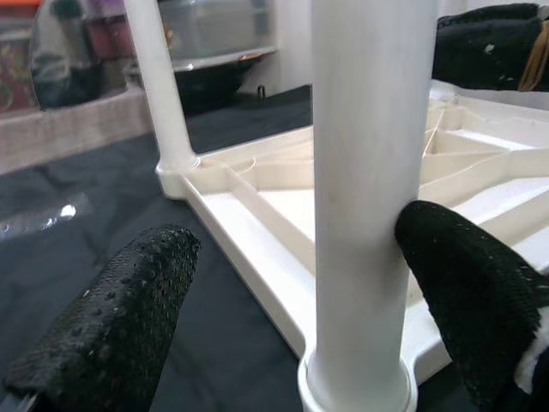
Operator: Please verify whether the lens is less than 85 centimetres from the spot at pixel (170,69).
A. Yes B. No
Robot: A. Yes
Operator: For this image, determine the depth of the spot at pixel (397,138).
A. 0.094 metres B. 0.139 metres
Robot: A. 0.094 metres
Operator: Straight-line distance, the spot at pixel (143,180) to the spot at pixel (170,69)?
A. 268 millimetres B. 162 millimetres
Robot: B. 162 millimetres
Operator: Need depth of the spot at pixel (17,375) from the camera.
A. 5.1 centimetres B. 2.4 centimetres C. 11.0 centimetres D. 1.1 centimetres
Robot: A. 5.1 centimetres
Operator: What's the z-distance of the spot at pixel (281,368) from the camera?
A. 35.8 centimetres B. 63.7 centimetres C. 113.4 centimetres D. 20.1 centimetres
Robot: D. 20.1 centimetres
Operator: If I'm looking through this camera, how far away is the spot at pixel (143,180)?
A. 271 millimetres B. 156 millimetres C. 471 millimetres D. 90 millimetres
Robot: C. 471 millimetres
